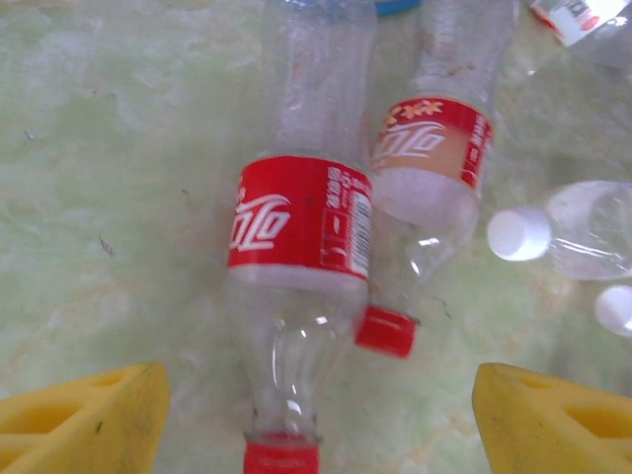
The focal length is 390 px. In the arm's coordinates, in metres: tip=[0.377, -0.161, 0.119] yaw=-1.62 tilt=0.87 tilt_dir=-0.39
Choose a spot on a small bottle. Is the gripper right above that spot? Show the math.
Small bottle: pixel (580, 227)
Spot straight below the gripper: (262, 355)
Offset right in the picture ≈ 0.186 m
Offset up in the picture ≈ 0.073 m
Picture right, in the arm's axes = (cos(yaw), sin(yaw)) = (cos(-1.62), sin(-1.62)) = (-0.049, -0.999)
Picture up, in the arm's axes = (-sin(yaw), cos(yaw)) = (0.999, -0.049)
Move = offset right · picture right + offset up · picture up = 0.186 · (-0.049, -0.999) + 0.073 · (0.999, -0.049) = (0.064, -0.189) m
Target = tip + move = (0.377, -0.161) + (0.064, -0.189) = (0.441, -0.350) m
Distance to move = √(0.064² + (-0.189)²) = 0.200 m
Lined up (within 0.02 m)? 0.200 ≥ 0.02, so no
